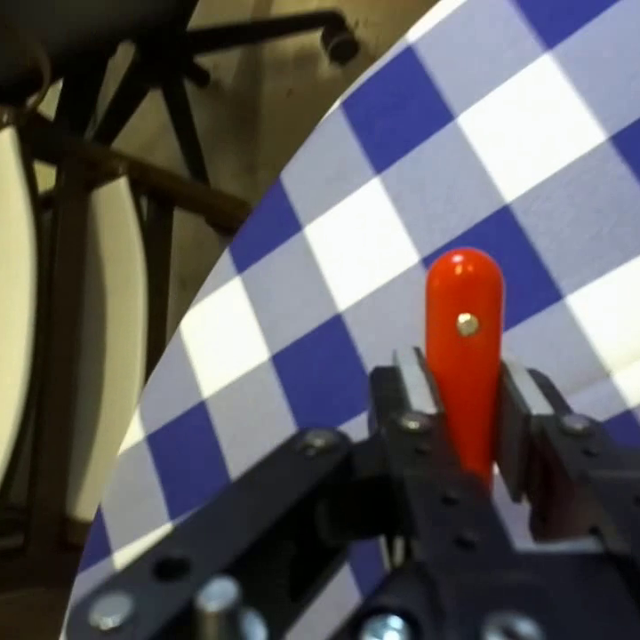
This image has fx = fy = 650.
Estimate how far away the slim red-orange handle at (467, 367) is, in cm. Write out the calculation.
Real size: about 1.6 cm
Endpoints: (427, 366), (498, 368)
Size in pixels = sqrt((498 - 427)^2 + (368 - 366)^2) = 71 px
Depth = focal length * real size / size in pixels = 650 * 1.6 / 71 = 14.6 cm
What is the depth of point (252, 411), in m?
0.300
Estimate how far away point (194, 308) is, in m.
0.328
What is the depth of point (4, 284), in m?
0.692
